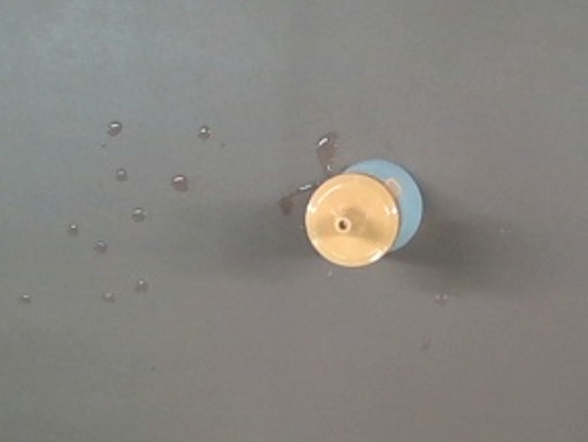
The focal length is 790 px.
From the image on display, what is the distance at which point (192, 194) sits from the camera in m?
0.63

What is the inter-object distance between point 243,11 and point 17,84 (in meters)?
0.18

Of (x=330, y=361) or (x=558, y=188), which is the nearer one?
(x=558, y=188)

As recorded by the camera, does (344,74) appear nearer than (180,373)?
Yes

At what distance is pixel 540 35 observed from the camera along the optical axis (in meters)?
0.57

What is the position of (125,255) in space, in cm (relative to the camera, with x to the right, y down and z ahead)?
(-13.0, 2.8, 64.1)

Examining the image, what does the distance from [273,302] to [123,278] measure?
12.1 cm

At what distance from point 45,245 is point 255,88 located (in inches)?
8.19

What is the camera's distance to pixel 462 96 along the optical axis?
0.58 meters

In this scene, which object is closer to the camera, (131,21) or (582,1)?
(582,1)

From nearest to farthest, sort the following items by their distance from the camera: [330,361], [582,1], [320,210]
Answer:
1. [320,210]
2. [582,1]
3. [330,361]

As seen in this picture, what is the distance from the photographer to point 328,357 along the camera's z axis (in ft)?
2.02

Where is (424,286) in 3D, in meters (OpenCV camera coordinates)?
(0.100, 0.050, 0.599)

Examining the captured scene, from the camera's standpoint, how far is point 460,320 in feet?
1.95

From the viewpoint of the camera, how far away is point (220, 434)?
2.090 ft

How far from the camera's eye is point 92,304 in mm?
649

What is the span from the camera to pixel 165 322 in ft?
2.10

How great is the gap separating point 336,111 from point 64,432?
34.1 cm

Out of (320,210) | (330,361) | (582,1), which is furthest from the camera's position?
(330,361)

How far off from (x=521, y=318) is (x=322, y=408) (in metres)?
0.17

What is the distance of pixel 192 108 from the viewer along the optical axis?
623 mm

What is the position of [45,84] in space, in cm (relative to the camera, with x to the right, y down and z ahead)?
(-18.7, -10.3, 64.3)

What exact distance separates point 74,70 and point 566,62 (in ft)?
1.22
